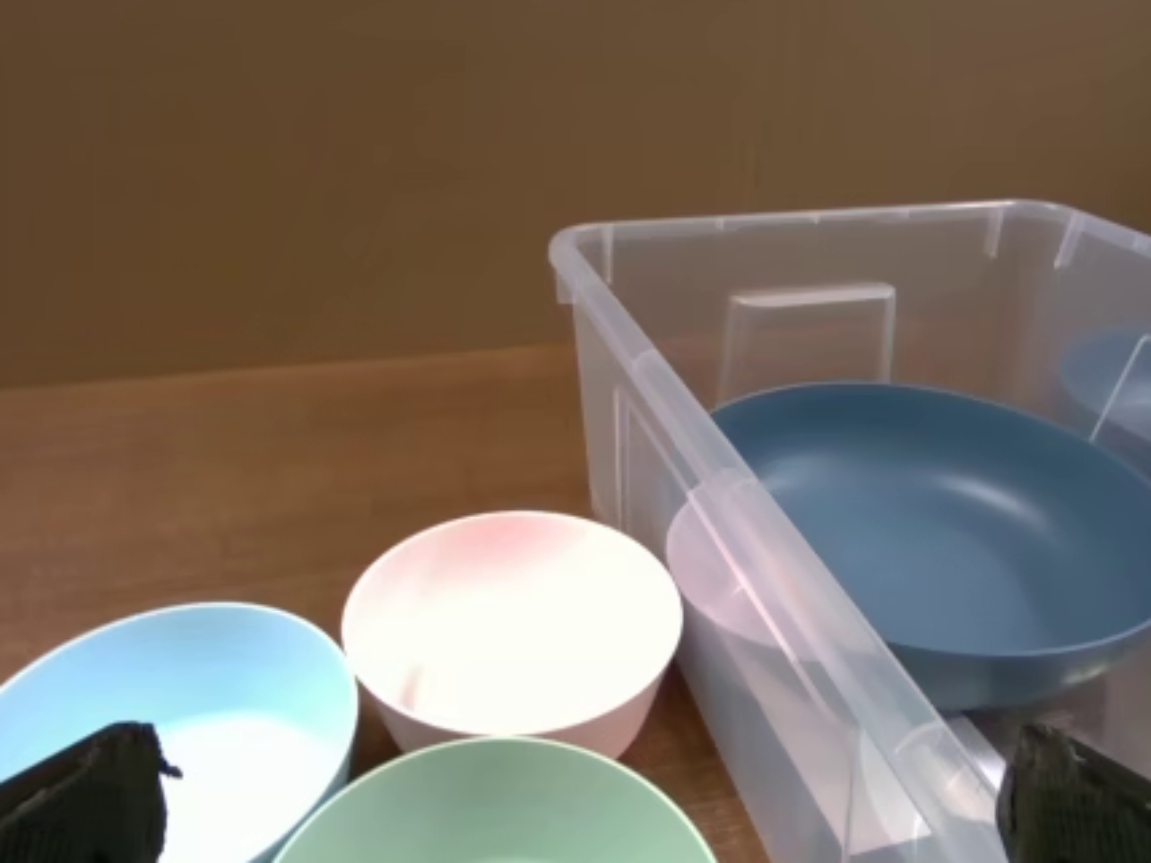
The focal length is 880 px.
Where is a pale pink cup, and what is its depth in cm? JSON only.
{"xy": [512, 622], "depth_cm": 35.8}
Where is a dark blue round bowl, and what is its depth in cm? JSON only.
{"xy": [1001, 547], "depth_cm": 37.3}
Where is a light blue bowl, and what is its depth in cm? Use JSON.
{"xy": [219, 670], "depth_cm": 31.3}
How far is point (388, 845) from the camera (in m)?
0.25
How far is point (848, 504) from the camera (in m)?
0.40
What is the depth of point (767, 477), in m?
0.42
